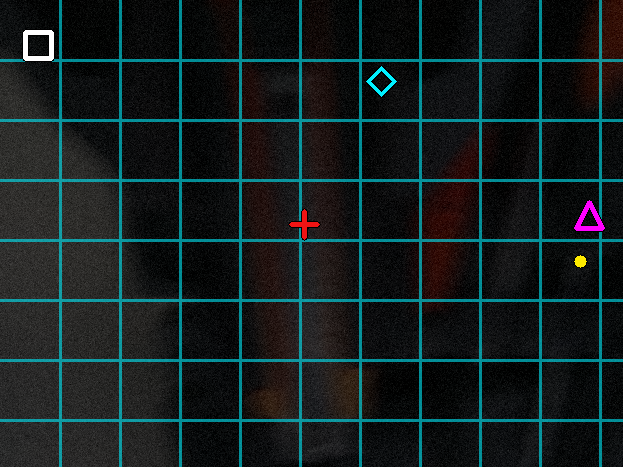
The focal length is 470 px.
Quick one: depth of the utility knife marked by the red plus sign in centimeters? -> About 9.7 centimeters from the camera.
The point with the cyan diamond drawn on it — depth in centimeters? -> About 7.6 centimeters.
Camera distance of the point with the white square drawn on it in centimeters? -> Roughly 5.5 centimeters from the viewpoint.
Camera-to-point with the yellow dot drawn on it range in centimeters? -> Roughly 12.8 centimeters.
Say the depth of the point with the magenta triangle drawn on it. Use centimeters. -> Depth: 11.7 centimeters.
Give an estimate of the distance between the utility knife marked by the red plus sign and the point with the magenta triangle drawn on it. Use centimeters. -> It comes to 7.6 centimeters.
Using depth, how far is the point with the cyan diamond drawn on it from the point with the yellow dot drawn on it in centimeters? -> Looks like 8.9 centimeters.
